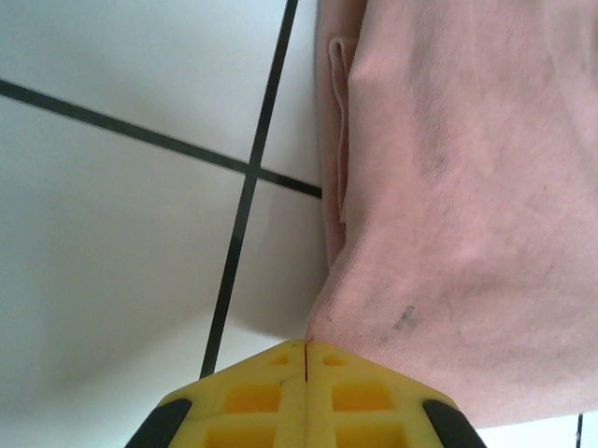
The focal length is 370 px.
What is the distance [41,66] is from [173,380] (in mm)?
89

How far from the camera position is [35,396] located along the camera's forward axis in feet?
0.289

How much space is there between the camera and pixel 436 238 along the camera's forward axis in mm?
133

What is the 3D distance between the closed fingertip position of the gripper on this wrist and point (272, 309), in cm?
2.6

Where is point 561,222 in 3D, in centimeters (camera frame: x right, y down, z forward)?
(11.7, -0.2, 16.3)

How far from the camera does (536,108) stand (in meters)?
0.159

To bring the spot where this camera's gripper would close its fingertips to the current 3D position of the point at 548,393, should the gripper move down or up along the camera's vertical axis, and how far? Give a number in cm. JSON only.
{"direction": "down", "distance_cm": 4.1}

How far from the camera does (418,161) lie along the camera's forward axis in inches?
5.01

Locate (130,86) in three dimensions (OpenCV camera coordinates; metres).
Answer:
(-0.046, -0.038, 0.101)

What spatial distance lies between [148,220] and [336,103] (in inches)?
2.89

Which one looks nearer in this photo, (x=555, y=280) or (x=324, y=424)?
(x=324, y=424)

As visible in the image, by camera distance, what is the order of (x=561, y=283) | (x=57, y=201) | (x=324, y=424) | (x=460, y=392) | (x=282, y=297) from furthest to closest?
(x=561, y=283), (x=460, y=392), (x=282, y=297), (x=57, y=201), (x=324, y=424)

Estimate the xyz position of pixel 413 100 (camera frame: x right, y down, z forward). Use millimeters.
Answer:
(40, -43, 127)

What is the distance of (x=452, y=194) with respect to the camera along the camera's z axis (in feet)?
0.439

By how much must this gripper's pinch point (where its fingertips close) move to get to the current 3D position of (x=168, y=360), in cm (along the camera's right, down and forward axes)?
(-3.7, 0.3, 0.8)

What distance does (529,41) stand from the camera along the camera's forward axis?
0.518 feet

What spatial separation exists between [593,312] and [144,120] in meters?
0.207

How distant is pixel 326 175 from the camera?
0.125 meters

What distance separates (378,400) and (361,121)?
8.1 cm

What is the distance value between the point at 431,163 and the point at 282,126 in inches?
2.11

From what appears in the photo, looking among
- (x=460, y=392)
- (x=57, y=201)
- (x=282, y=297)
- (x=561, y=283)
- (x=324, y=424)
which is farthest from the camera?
(x=561, y=283)

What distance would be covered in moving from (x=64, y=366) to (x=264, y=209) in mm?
68

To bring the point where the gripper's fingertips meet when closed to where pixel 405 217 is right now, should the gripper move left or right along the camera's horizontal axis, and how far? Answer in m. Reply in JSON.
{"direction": "right", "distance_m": 0.035}

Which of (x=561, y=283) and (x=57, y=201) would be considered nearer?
(x=57, y=201)

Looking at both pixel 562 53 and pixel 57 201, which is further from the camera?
pixel 562 53

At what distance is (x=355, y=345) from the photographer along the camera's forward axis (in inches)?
4.59

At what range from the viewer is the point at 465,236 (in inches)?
5.47
